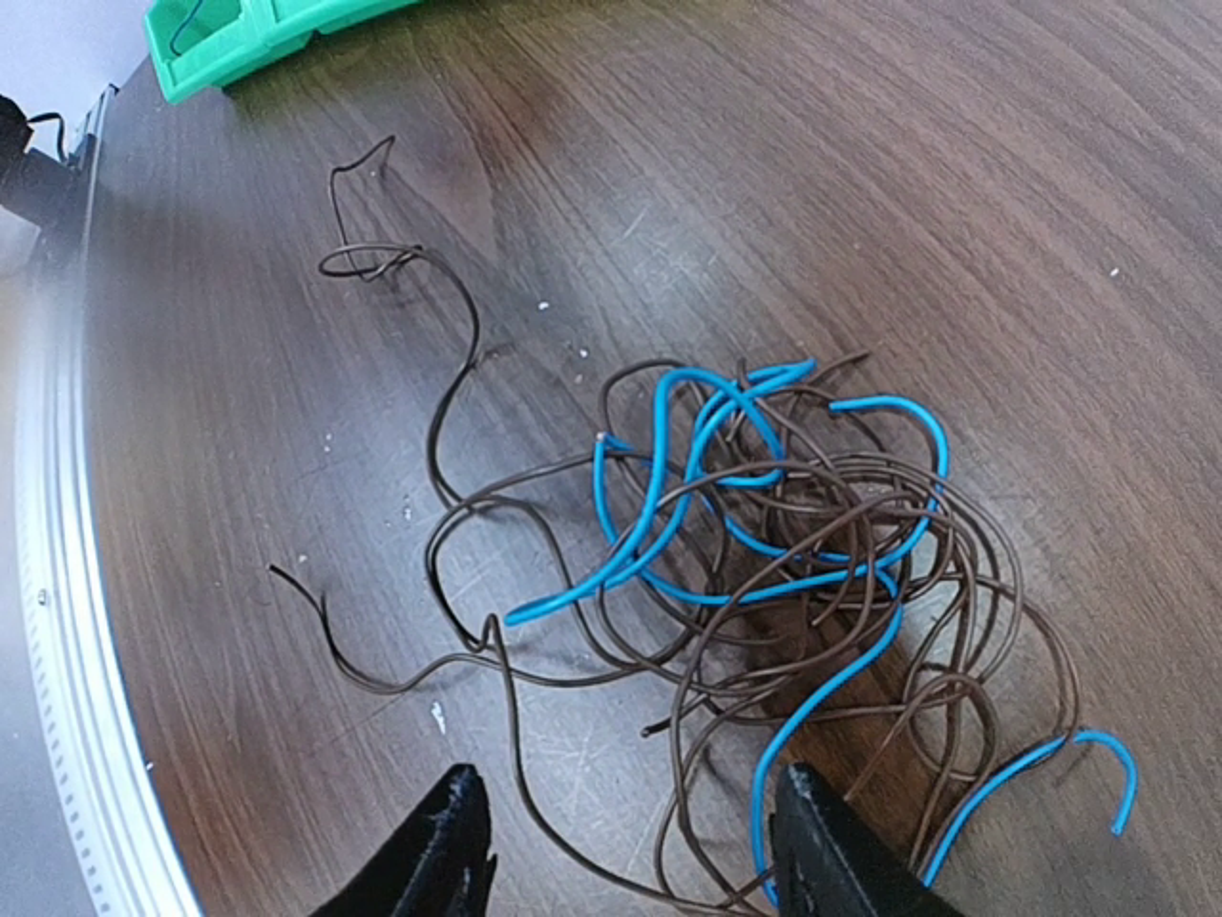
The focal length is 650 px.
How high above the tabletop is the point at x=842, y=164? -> 0.0 cm
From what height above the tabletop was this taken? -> 15.4 cm
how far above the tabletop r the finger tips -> 5.8 cm
